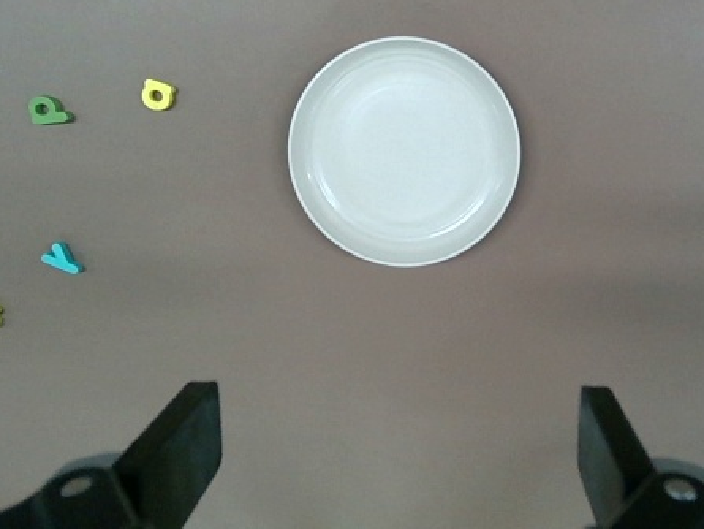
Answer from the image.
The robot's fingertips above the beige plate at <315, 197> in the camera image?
no

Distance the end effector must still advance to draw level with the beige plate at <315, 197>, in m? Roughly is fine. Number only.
0.38

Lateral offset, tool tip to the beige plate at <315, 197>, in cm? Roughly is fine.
10 left

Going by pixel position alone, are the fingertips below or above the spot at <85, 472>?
above

